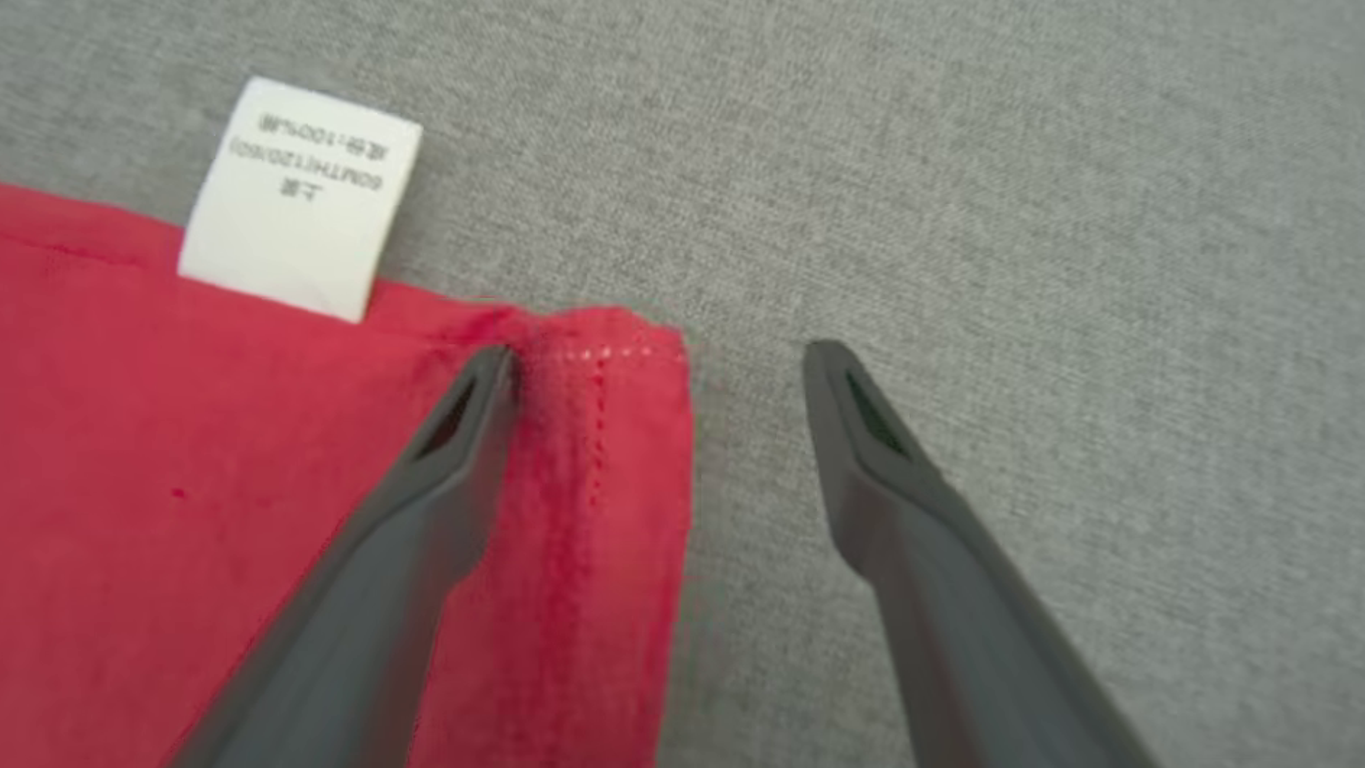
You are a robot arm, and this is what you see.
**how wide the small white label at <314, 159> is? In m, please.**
0.027m.

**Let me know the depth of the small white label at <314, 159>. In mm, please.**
107mm.

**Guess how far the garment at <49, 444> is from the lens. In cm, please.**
9.8cm.

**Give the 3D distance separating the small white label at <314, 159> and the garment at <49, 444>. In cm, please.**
5.5cm.

